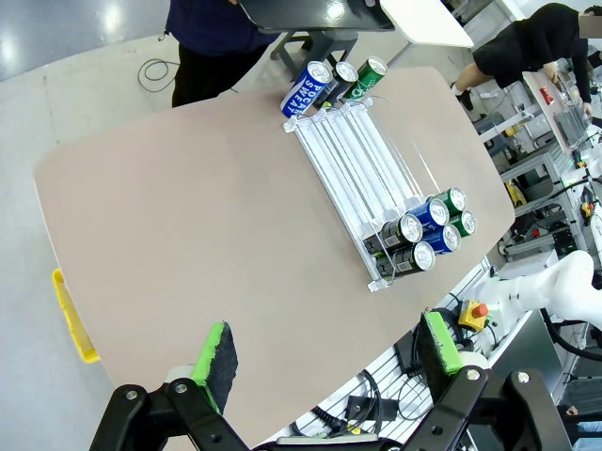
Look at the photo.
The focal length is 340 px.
The distance from the camera to point (x=49, y=60) is 1.3 m.
Point (x=57, y=214) sits 0.4 m from the camera.
The camera sees point (x=126, y=90) at a depth of 1.4 m.
From the look of it, point (x=575, y=111) is 1.7 m from the camera.
Straight-line distance, point (x=337, y=71) to point (x=49, y=60): 1.6 m.
